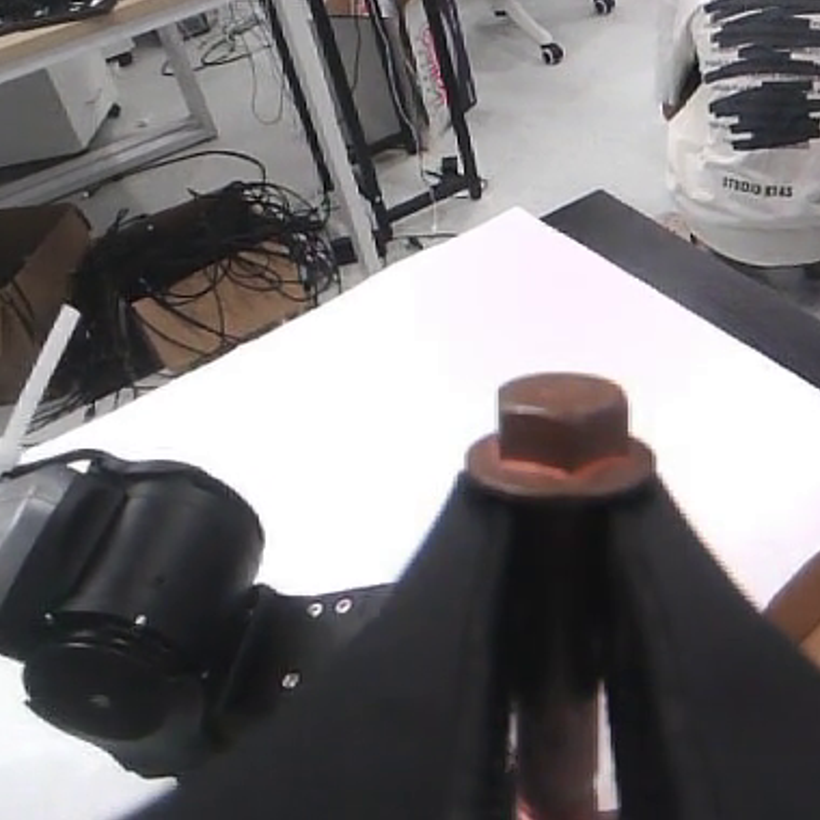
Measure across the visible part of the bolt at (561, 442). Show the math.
Actual size ≈ 1.3 cm
Edge pixels: (561, 374), (561, 495)
Size in pixels = 495 - 374 = 121 px
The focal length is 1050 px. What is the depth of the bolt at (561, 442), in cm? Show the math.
Depth = focal length × actual size / size in pixels = 1050 × 1.3 / 121 = 11.3 cm
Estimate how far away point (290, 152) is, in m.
2.884
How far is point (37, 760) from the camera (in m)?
0.591
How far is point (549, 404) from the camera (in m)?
0.106
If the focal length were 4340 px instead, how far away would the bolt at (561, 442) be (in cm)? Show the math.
Depth = focal length × actual size / size in pixels = 4340 × 1.3 / 121 = 46.6 cm
